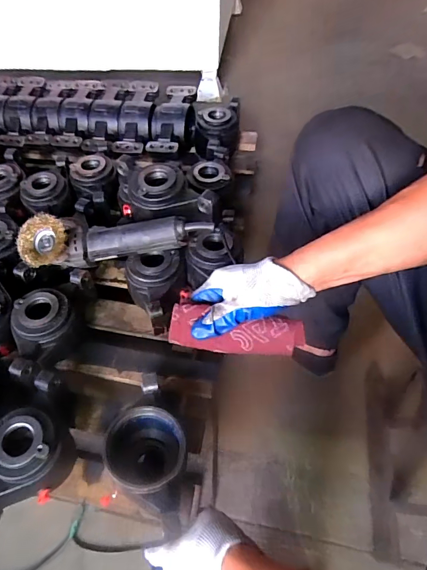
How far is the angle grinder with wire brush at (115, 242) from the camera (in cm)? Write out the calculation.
Opposite edges: (19, 228), (214, 228)
True span across the view: about 35.3 cm
Span in the image = 214 - 19 = 195 px
Focal length: about 390 px
Distance = focal length * true span / span in the image = 390 * 35.3 / 195 = 70.6 cm
